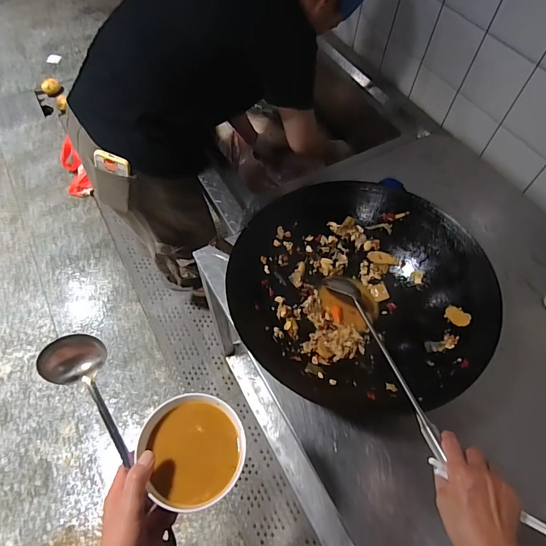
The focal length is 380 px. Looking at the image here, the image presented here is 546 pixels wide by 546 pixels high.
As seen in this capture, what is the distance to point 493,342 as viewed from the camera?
0.581m

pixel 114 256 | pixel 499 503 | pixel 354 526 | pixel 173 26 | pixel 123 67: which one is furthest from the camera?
pixel 114 256

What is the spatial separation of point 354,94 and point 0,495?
1.428 meters

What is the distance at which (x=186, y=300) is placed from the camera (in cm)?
139.5

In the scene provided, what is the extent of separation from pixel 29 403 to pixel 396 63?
4.555 feet

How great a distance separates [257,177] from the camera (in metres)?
1.174

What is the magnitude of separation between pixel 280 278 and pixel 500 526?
0.459m

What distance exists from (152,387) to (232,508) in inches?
17.36

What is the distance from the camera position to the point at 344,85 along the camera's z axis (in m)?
1.055

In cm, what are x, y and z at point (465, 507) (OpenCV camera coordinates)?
(20.3, 24.9, 40.1)

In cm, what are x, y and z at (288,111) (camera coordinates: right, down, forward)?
(3.4, -34.7, 82.5)

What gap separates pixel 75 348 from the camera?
0.380 metres

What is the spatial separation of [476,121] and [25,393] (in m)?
1.423

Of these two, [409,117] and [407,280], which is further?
[409,117]

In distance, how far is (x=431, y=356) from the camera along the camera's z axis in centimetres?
61.9

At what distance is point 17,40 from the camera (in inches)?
60.43

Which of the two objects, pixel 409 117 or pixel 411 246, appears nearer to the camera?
pixel 411 246

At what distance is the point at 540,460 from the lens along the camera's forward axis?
0.605m

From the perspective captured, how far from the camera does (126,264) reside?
4.650 feet

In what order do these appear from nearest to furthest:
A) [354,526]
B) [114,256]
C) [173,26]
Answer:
[354,526] < [173,26] < [114,256]

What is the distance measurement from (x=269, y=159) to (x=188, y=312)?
2.020 ft

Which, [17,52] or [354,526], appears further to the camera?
[17,52]

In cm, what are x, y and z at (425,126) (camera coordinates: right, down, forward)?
(37.5, -36.2, 94.7)
